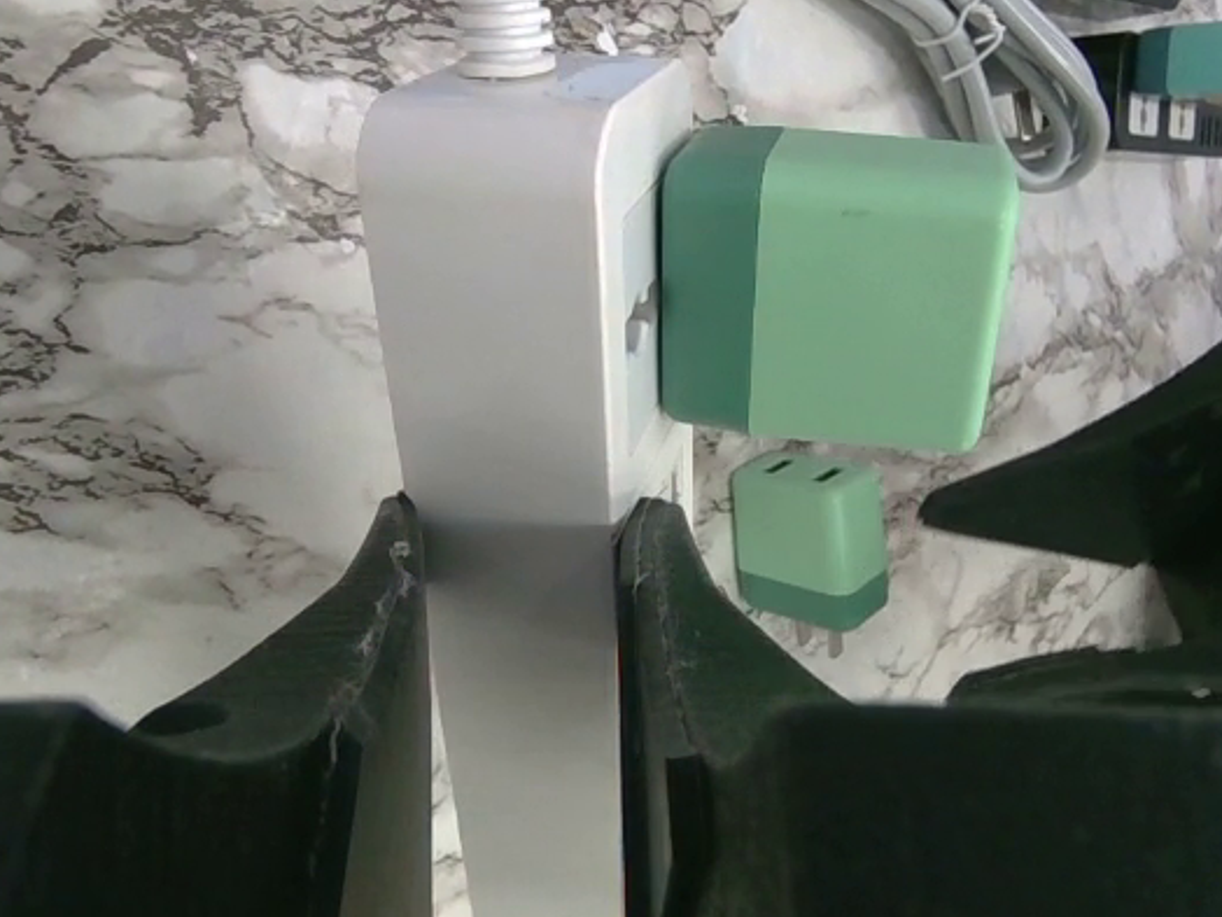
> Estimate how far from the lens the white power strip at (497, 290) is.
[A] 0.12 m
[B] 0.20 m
A
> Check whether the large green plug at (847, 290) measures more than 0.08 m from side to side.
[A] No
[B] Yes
A
